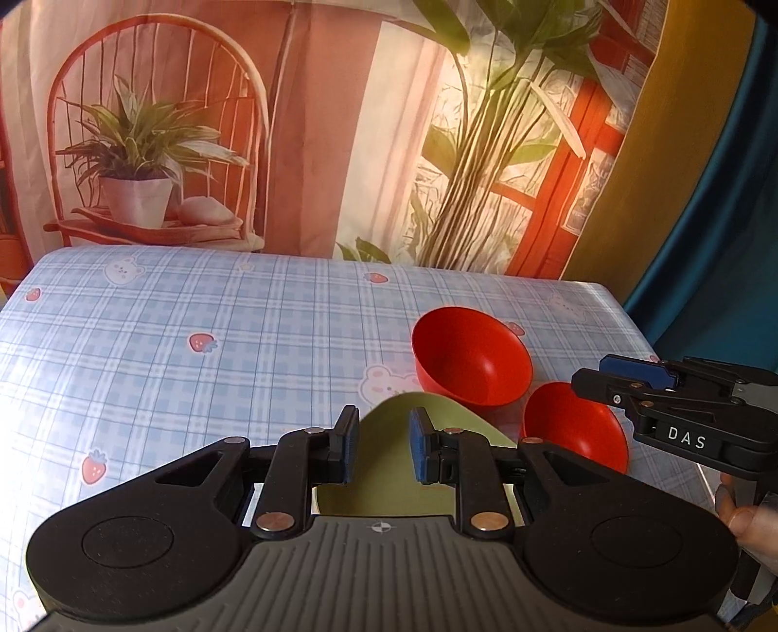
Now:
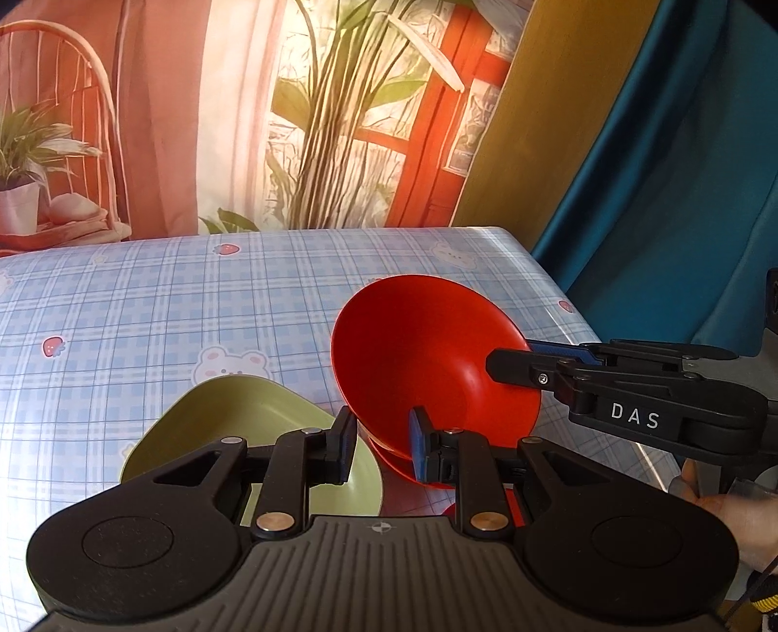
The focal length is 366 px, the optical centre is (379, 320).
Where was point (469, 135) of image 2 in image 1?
[586, 198]
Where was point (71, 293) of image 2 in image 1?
[218, 294]
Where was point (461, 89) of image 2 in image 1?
[583, 156]
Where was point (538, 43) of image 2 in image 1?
[644, 115]
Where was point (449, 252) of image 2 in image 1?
[563, 303]
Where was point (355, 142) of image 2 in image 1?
[491, 195]
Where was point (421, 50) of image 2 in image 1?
[554, 117]
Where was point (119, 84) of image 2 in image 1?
[277, 102]
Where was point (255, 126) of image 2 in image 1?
[404, 166]
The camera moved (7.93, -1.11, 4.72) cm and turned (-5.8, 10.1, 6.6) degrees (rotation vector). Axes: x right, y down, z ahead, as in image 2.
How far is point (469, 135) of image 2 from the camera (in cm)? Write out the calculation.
Match in image 1: (586, 198)
Lens distortion: too large to triangulate
Depth ≈ 43.5 cm
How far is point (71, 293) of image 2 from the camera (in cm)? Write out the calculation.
Match in image 1: (218, 294)
Lens distortion: too large to triangulate
Depth ≈ 26.3 cm
